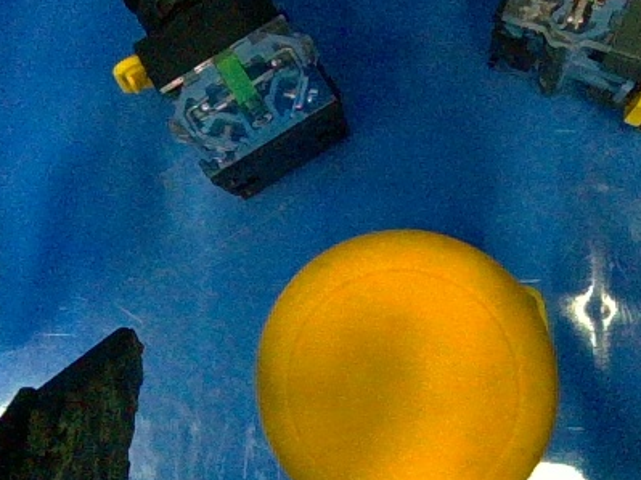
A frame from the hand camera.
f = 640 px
The yellow button at column 405, row 403 sits 8.0 cm from the camera.
Given the green-capped switch at column 195, row 26 and the spot at column 391, row 320, the farther one from the lens is the green-capped switch at column 195, row 26.
The distance from the camera to the spot at column 421, row 162 is 16.0 cm.
The spot at column 375, row 431 has a depth from the camera of 8.1 cm.
Going straight from the spot at column 375, row 119 to the spot at column 500, row 228 covers 4.2 cm.
The straight-line distance between the green-capped switch at column 195, row 26 and the yellow button at column 405, row 403 is 9.9 cm.
